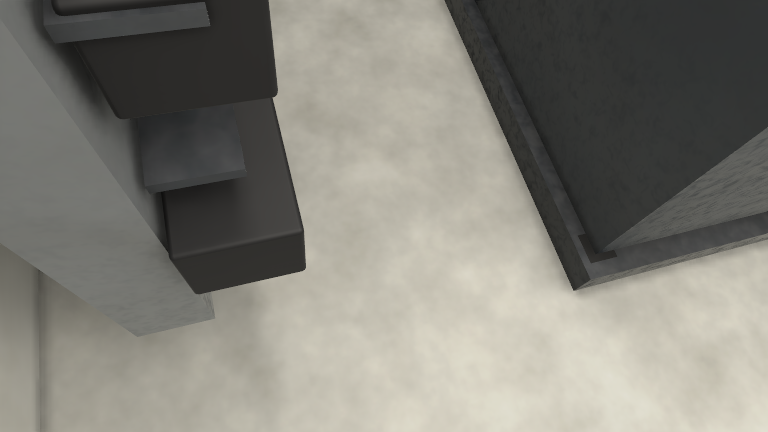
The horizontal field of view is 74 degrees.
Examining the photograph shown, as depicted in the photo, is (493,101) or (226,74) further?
(493,101)

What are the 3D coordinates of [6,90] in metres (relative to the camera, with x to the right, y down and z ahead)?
(-0.382, -0.127, 0.515)

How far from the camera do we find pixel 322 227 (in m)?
1.703

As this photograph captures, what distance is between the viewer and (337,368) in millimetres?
1513

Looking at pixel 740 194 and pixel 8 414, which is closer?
pixel 8 414

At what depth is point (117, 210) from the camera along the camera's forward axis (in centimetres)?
77.0

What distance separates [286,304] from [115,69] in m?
1.071

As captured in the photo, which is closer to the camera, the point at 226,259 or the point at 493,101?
the point at 226,259

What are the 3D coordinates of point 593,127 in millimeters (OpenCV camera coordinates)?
(630, -266, 1530)

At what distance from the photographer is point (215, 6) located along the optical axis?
566mm

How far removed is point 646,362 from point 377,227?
97.1 centimetres

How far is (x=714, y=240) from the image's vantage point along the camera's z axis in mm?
1723

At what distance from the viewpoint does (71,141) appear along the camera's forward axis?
23.92 inches

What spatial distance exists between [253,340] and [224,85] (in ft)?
3.334

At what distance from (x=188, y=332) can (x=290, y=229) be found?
0.774 metres

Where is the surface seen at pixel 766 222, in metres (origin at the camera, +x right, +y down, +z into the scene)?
(1.338, 0.023, 1.781)

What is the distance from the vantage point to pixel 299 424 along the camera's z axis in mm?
1436

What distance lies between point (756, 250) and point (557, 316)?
0.849 m

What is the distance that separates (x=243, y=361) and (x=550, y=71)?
1333 millimetres

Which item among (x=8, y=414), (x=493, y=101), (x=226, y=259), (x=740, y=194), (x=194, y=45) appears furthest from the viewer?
(x=493, y=101)

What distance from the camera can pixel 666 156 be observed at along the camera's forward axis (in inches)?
50.47

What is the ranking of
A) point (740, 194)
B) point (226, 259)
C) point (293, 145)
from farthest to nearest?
point (293, 145) > point (740, 194) > point (226, 259)

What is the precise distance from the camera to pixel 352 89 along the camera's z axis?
196.7 cm
